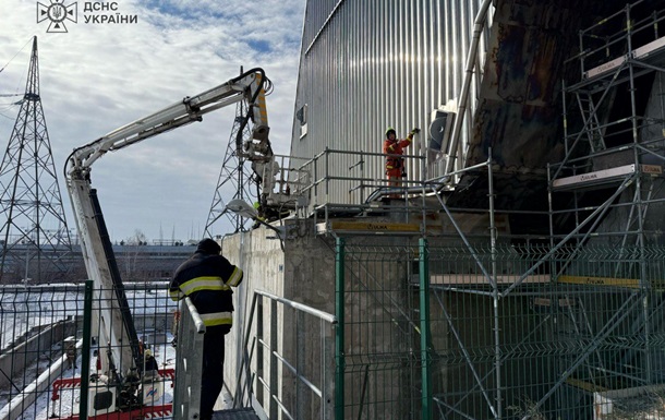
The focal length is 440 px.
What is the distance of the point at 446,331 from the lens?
7.74m

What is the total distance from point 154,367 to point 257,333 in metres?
2.00

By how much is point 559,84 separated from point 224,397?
10.4 m

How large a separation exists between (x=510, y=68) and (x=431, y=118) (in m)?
1.82

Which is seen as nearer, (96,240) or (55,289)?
(55,289)

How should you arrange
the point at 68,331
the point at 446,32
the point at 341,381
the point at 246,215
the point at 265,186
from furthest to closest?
the point at 68,331, the point at 265,186, the point at 446,32, the point at 246,215, the point at 341,381

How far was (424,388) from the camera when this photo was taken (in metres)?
5.48

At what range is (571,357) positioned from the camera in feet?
22.2

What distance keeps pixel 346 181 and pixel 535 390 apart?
7218mm

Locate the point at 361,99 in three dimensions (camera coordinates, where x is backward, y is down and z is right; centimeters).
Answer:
(-1258, -312, 82)

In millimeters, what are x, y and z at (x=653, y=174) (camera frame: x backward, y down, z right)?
(-6836, -553, 4938)

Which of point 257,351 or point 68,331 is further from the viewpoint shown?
point 68,331

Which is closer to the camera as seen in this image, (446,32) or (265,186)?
(446,32)

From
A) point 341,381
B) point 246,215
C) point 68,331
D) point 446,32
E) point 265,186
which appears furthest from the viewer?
point 68,331

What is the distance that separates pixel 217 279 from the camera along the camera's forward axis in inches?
227

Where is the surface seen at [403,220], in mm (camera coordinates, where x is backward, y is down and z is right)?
(-8406, 206, 1350)

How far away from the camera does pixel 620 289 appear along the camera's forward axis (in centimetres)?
661

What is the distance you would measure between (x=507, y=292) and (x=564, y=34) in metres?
5.07

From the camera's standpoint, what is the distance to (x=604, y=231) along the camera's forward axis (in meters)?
8.39

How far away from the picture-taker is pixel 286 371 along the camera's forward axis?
6.85 meters

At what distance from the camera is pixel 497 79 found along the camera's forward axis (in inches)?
304

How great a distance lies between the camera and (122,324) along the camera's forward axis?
849 cm

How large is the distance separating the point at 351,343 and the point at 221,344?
2271 mm
